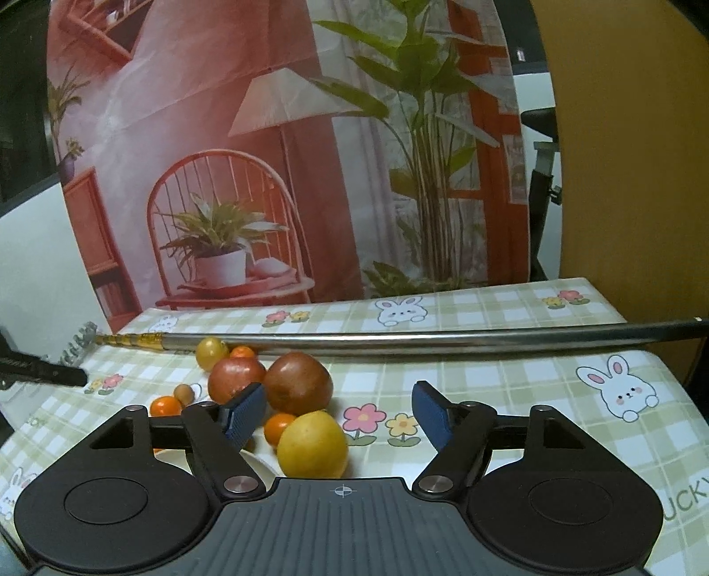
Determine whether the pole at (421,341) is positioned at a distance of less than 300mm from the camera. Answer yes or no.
no

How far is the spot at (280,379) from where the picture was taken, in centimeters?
Approximately 30.2cm.

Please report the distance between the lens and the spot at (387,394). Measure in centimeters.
The spot at (387,394) sits about 33.1cm away.

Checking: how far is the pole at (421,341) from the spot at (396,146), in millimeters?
That's roughly 429mm.

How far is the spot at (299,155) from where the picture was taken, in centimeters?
The camera is 63.0cm from the spot at (299,155).

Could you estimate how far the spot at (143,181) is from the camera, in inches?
Around 26.9in.

